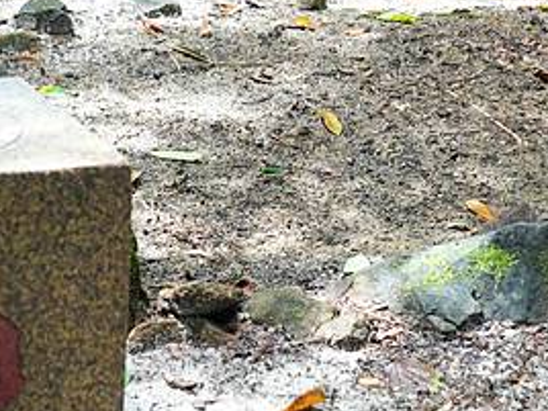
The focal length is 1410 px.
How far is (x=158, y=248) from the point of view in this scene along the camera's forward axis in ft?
10.3

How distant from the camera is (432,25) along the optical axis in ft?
15.2

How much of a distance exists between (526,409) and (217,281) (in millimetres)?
772

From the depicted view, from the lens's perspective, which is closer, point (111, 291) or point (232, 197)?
point (111, 291)

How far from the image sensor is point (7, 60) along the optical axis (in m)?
4.32

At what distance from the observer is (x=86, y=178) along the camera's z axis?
1.91 metres

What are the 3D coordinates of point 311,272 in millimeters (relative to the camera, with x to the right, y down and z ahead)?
(81, 144, 3047)

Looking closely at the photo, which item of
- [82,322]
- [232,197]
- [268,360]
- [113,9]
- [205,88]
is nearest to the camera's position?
[82,322]

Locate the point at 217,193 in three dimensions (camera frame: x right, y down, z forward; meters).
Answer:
(-0.14, -0.03, 3.41)

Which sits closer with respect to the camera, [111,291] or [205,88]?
[111,291]

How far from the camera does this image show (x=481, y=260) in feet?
9.12

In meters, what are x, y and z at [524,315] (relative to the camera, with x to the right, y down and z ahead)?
(0.48, 0.21, 2.74)

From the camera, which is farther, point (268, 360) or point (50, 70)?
point (50, 70)

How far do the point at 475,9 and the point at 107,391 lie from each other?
3120mm

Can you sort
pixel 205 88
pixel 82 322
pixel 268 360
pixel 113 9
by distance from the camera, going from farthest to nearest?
pixel 113 9 → pixel 205 88 → pixel 268 360 → pixel 82 322

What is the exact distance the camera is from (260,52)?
14.6ft

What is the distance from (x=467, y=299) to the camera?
2749mm

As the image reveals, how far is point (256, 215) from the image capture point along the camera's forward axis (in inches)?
130

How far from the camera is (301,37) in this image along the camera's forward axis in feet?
15.1

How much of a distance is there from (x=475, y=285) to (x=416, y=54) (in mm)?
1675

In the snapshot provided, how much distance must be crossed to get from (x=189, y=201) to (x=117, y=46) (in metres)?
1.27

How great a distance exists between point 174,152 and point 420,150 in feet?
2.08

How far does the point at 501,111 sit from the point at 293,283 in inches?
44.8
